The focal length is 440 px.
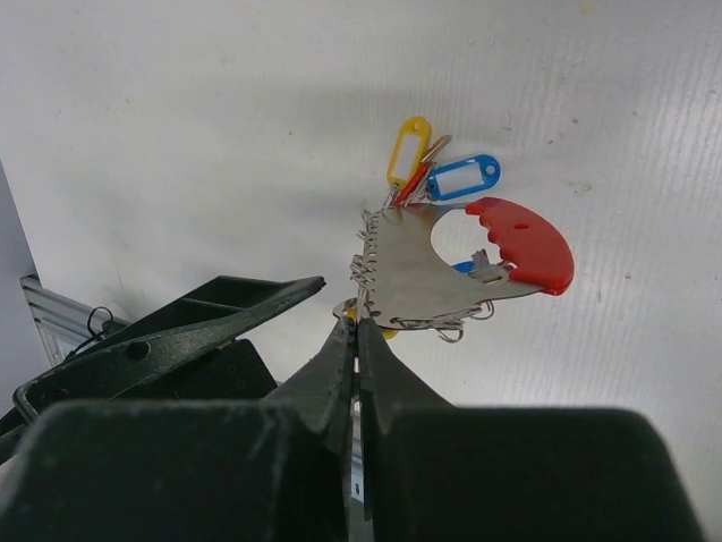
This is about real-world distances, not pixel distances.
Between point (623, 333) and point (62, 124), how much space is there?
1.908 feet

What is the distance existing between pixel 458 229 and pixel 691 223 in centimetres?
13.3

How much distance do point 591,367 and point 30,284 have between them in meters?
0.778

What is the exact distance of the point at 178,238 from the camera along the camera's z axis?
18.20 inches

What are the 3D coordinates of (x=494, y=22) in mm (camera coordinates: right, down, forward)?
(77, -143, 252)

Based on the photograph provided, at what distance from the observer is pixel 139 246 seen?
50.2cm

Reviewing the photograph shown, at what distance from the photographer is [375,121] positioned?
12.16 inches

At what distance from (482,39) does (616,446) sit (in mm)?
276

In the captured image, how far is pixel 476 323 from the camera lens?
32.7 cm

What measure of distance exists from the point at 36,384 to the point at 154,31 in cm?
33.1

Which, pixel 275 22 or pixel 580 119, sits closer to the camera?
pixel 580 119

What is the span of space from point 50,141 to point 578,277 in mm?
576

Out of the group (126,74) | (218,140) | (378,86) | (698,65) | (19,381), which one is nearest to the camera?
(698,65)

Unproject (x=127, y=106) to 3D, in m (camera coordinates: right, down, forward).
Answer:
(-0.228, -0.161, 0.428)

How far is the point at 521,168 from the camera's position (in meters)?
0.273

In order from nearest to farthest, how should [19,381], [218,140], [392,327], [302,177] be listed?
[392,327] < [302,177] < [218,140] < [19,381]

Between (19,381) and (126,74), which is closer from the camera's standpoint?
(126,74)

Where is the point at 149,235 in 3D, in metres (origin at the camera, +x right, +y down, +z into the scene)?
(-0.234, -0.039, 0.486)

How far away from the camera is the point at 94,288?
58.9 cm

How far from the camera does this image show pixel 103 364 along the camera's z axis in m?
0.178

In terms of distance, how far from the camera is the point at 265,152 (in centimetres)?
36.6

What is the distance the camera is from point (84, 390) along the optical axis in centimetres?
17.5

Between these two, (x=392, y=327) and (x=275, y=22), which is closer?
(x=392, y=327)
